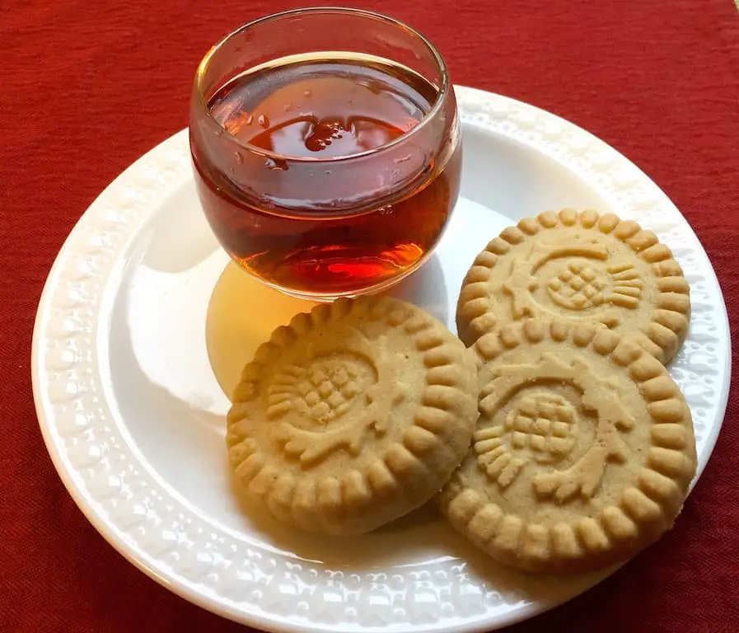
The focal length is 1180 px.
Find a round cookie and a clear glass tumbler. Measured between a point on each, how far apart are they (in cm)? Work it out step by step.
Round cookie: pixel (571, 449), depth ~ 29.4 cm
Clear glass tumbler: pixel (325, 149), depth ~ 32.9 cm
Difference in the image plane ~ 10.1 cm
Depth difference = 32.9 - 29.4 = 3.5 cm
Straight-line distance = sqrt(difference in the image plane**2 + depth difference**2) = sqrt(10.1**2 + 3.5**2) = 10.7 cm
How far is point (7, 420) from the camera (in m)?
0.357
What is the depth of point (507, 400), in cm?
30.6
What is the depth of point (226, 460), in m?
0.321
